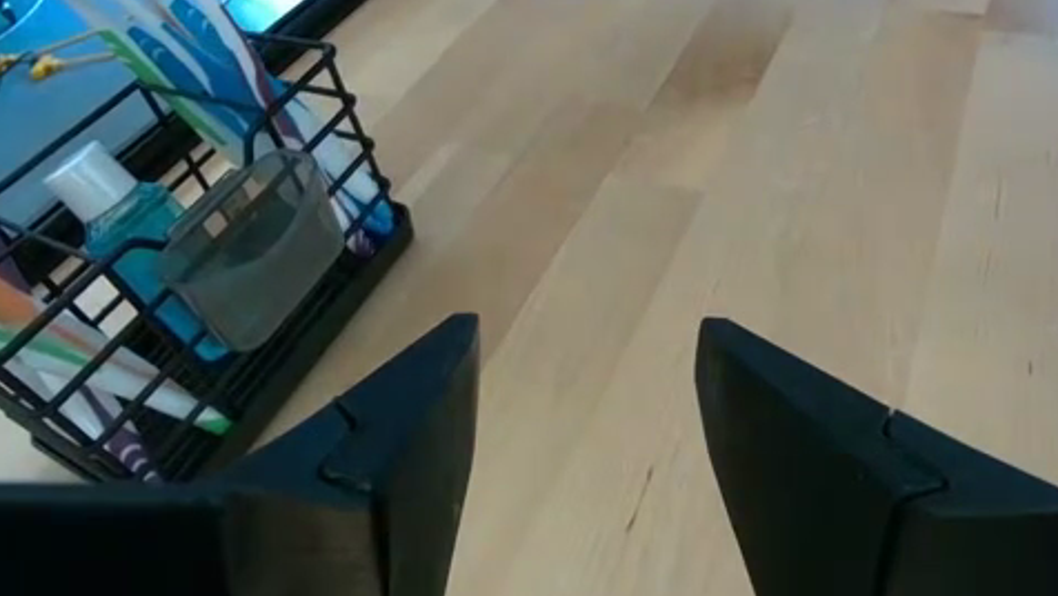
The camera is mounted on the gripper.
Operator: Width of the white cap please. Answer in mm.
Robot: 23 mm
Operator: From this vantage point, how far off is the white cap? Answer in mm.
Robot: 250 mm
